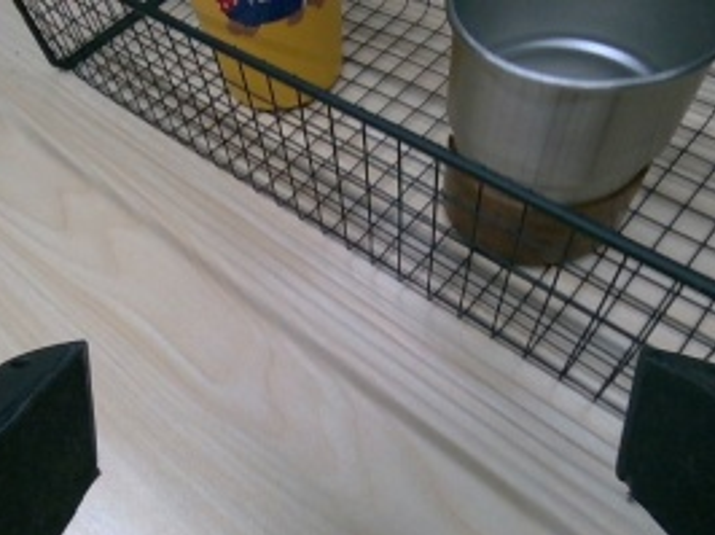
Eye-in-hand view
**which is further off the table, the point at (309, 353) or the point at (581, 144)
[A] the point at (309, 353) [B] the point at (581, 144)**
[B]

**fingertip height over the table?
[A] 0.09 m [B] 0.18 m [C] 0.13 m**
[A]

